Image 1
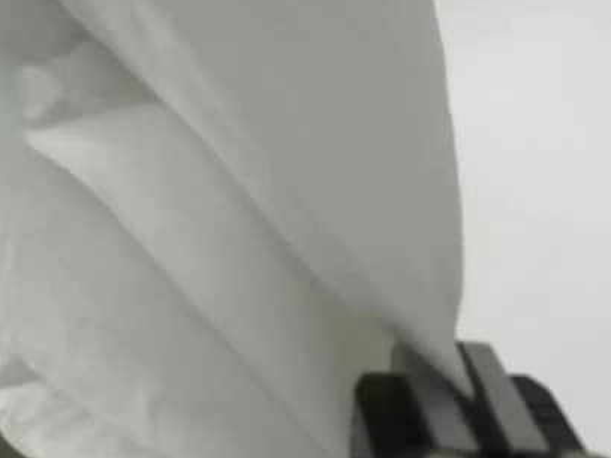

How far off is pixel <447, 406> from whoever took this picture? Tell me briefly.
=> Somewhere near 149 millimetres.
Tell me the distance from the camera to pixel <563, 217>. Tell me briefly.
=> It's about 639 millimetres away.
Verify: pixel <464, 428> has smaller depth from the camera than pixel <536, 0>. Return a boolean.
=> True
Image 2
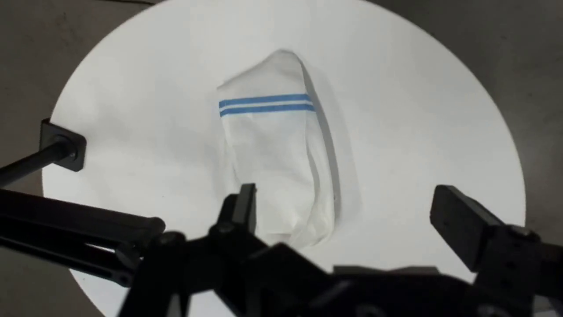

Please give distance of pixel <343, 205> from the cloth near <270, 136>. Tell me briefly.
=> About 191 millimetres, straight-line.
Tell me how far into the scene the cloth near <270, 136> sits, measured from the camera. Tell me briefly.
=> It's about 495 millimetres away.
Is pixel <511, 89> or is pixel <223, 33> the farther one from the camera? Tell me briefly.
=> Pixel <511, 89> is further away.
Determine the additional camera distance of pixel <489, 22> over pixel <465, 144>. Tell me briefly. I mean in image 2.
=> About 585 millimetres.
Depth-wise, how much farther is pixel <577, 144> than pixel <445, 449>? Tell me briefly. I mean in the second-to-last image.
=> Depth difference is 488 millimetres.
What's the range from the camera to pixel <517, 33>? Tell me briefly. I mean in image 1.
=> Roughly 598 millimetres.
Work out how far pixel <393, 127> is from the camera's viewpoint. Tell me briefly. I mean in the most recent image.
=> Its depth is about 513 millimetres.
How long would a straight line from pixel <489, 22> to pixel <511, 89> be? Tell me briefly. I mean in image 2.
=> They're about 256 millimetres apart.
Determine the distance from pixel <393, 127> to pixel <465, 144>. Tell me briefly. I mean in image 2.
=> Best guess: 115 millimetres.
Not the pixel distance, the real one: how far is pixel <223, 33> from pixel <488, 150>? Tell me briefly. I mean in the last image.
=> Best guess: 450 millimetres.
